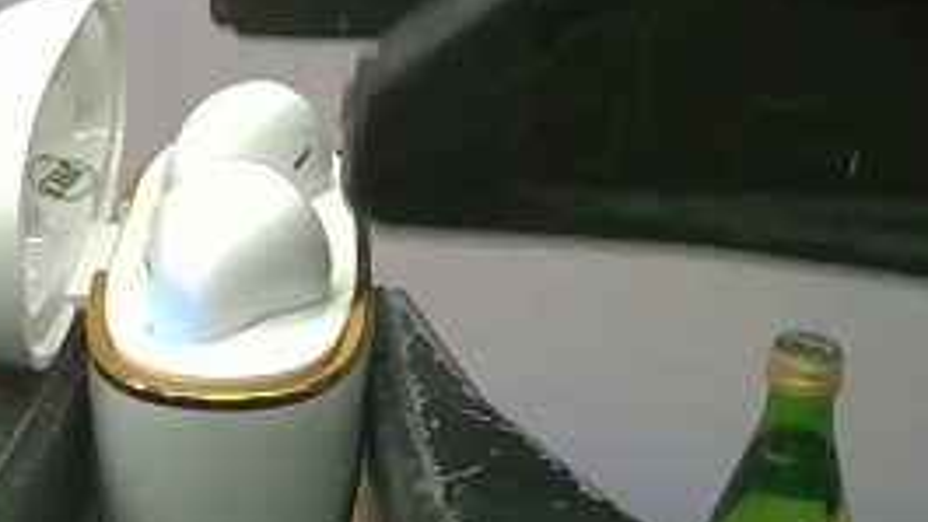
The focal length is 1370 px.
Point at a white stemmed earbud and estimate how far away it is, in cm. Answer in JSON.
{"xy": [243, 253], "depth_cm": 10.6}
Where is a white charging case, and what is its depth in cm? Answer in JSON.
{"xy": [229, 443], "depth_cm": 10.0}
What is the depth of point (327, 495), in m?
0.107
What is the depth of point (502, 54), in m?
0.101
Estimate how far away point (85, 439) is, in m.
0.111
